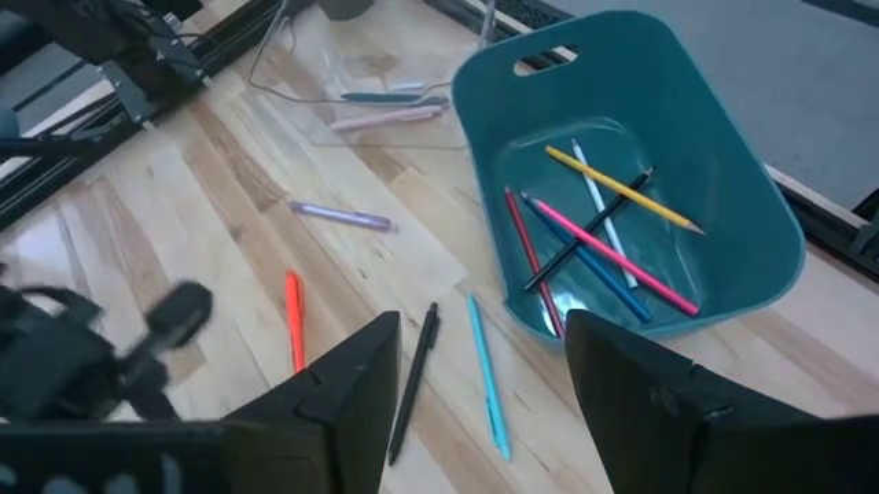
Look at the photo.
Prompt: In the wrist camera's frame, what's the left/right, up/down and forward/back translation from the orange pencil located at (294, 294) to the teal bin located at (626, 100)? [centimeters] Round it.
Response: Right by 33 cm; up by 19 cm; back by 3 cm.

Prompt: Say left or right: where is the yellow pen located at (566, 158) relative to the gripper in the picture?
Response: Right.

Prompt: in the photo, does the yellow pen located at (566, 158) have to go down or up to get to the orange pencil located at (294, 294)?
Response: Down.

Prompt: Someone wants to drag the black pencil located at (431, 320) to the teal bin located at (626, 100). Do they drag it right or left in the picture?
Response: Right.

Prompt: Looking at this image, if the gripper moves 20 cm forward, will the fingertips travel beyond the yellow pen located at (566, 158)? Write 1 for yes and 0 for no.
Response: 0

